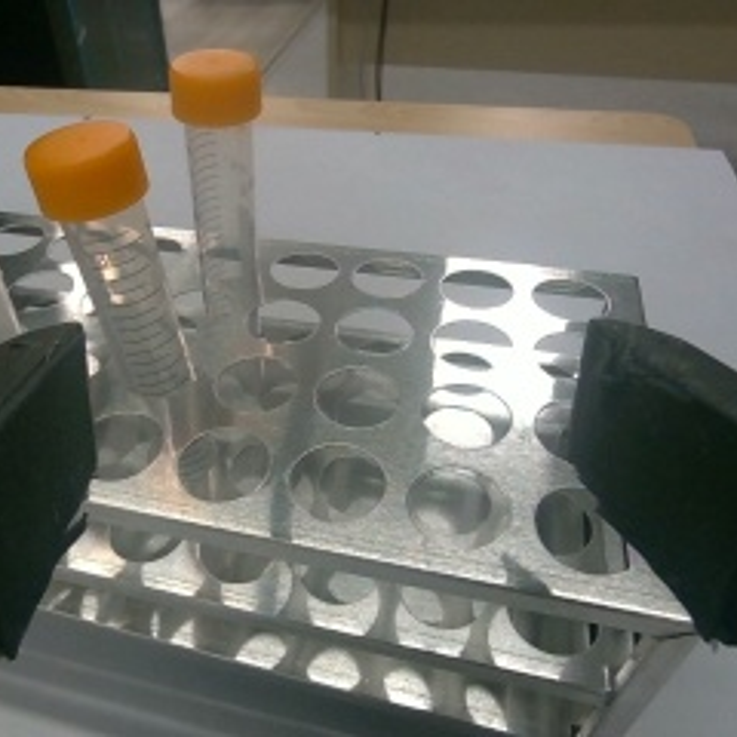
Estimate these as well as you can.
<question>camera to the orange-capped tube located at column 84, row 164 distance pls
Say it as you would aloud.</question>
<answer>One hundred seventeen millimetres</answer>
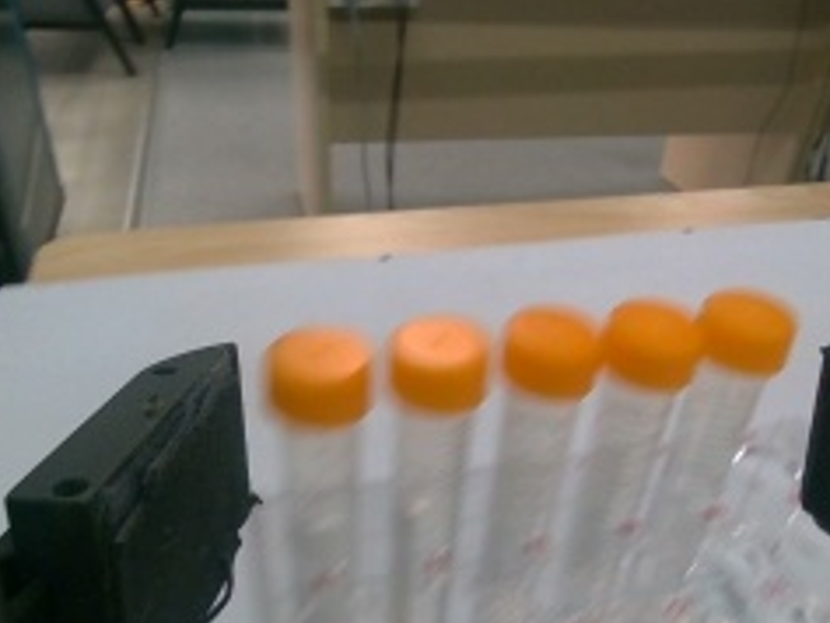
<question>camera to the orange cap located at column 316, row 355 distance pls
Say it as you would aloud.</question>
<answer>One hundred forty-five millimetres</answer>
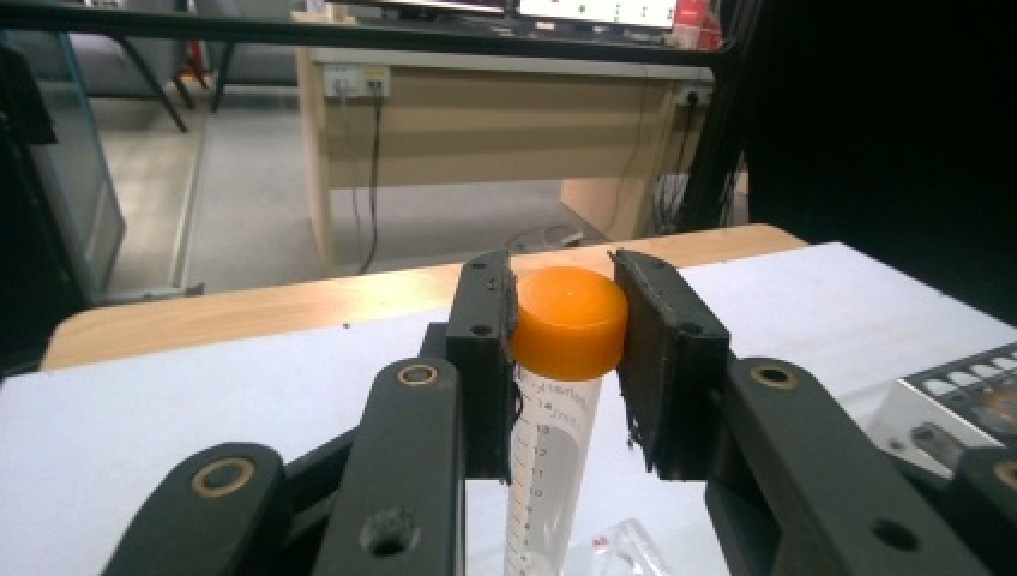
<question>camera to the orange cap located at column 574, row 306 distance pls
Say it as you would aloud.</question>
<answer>Ninety-three millimetres</answer>
